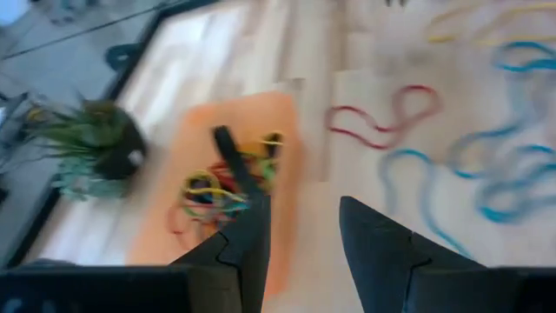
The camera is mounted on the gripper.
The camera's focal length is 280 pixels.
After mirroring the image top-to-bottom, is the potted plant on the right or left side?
left
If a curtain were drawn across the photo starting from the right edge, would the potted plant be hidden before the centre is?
no
